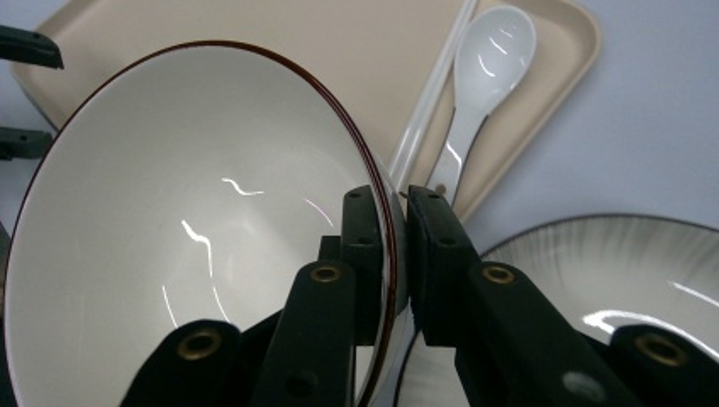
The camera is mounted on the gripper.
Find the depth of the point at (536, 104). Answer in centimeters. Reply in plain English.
The z-distance from the camera to the point at (536, 104) is 21.0 centimeters.
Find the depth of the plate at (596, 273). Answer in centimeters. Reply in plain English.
The z-distance from the camera to the plate at (596, 273) is 16.8 centimeters.
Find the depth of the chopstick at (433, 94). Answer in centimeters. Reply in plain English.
The z-distance from the camera to the chopstick at (433, 94) is 22.5 centimeters.
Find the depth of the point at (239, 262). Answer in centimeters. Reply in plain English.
The z-distance from the camera to the point at (239, 262) is 18.8 centimeters.
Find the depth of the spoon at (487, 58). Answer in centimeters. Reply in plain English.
The z-distance from the camera to the spoon at (487, 58) is 21.4 centimeters.
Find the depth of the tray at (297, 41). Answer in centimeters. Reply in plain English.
The z-distance from the camera to the tray at (297, 41) is 26.2 centimeters.
